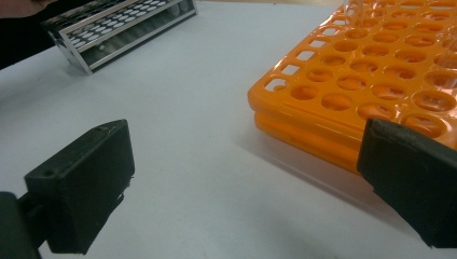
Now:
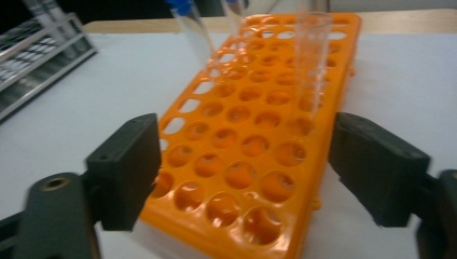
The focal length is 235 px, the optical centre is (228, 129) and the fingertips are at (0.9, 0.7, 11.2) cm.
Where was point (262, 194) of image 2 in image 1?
[415, 105]
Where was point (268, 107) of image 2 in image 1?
[409, 47]
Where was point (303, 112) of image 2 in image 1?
[453, 52]
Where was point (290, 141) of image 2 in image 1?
[440, 72]
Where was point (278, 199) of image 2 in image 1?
[433, 110]
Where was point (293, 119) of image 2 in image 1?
[442, 56]
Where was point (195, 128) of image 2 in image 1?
[329, 59]
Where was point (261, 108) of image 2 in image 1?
[401, 47]
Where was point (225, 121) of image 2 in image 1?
[362, 55]
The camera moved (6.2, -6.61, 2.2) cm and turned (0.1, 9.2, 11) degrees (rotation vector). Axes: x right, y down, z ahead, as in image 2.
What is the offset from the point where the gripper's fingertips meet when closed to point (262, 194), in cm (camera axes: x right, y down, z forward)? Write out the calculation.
In image 1: (415, 105)
Lens distortion: small
With the camera's turn undone = (415, 105) rotated by (-0.1, -9.2, -11) degrees = (353, 80)
Disparity in y = 80 - 194 = -114 px
Pixels from centre = 80 - 129 = -49 px
Depth = (focal length * move down - pixels from centre * move ahead) / disparity = (235 * (-6.61) - (-49) * 2.2) / (-114) = (-1553.35 - (-107.8)) / (-114) = -1445.55 / (-114) = 12.7 cm
Right of the camera = (x - centre x) * depth / focal length = (262 - 228) * 12.7 / 235 = 1.8 cm
Down from the camera = (y - centre y) * depth / focal length = (194 - 129) * 12.7 / 235 = 3.5 cm
From the fingertips = (right, down, depth) - fingertips = (1.8, 3.5, 12.7) - (0.9, 0.7, 11.2) = (0.9, 2.8, 1.5) cm
Between the fingers? no
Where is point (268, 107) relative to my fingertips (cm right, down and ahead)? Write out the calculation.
In image 1: (409, 47)
Lens distortion: small
With the camera's turn undone = (409, 47) rotated by (-0.1, -9.2, -11) degrees = (339, 29)
Disparity in y = 29 - 107 = -78 px
Pixels from centre = 29 - 129 = -100 px
Depth = (focal length * move down - pixels from centre * move ahead) / disparity = (235 * (-6.61) - (-100) * 2.2) / (-78) = (-1553.35 - (-220)) / (-78) = -1333.35 / (-78) = 17.1 cm
Right of the camera = (x - centre x) * depth / focal length = (268 - 228) * 17.1 / 235 = 2.9 cm
Down from the camera = (y - centre y) * depth / focal length = (107 - 129) * 17.1 / 235 = -1.6 cm
From the fingertips = (right, down, depth) - fingertips = (2.9, -1.6, 17.1) - (0.9, 0.7, 11.2) = (2.0, -2.3, 5.9) cm
Between the fingers? no
